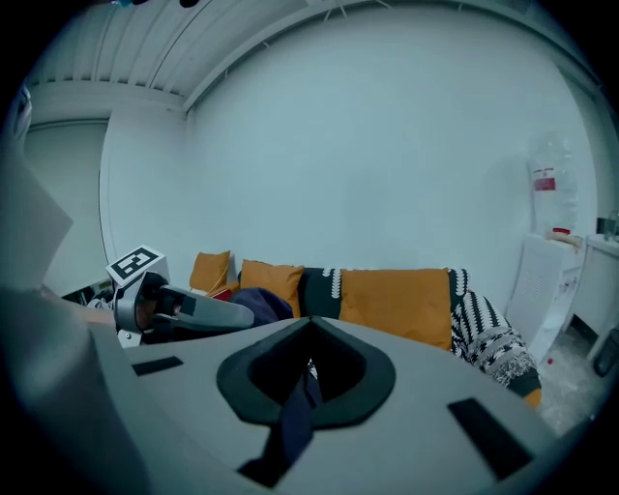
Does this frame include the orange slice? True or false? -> False
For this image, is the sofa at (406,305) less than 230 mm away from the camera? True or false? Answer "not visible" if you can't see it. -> False
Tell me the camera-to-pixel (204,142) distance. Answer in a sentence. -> It's 1233 mm away.
